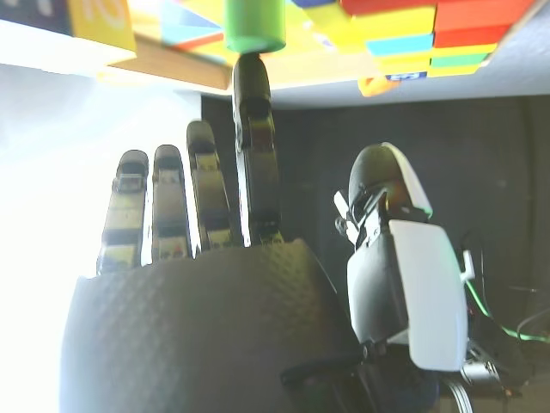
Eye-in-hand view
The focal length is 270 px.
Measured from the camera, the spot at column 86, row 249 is 39.2 cm away.
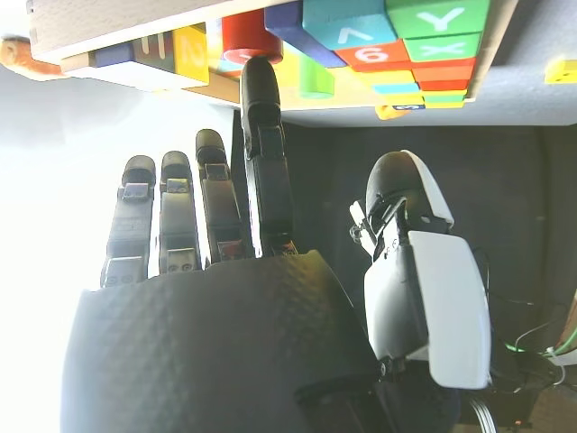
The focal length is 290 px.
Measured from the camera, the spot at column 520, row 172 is 75.2 cm away.
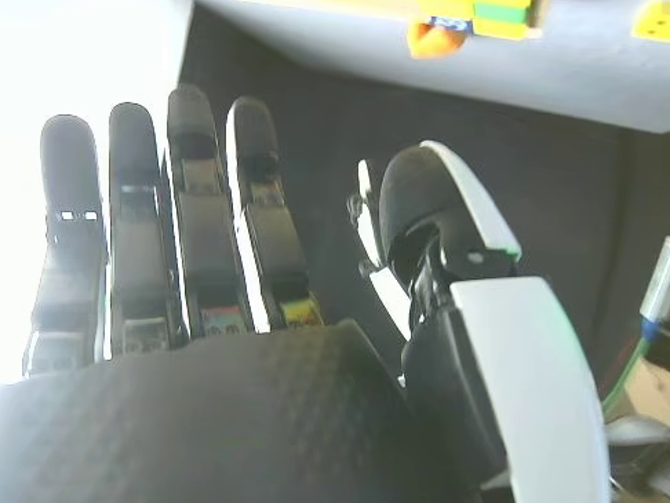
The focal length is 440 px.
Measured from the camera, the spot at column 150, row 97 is 54.2 cm away.
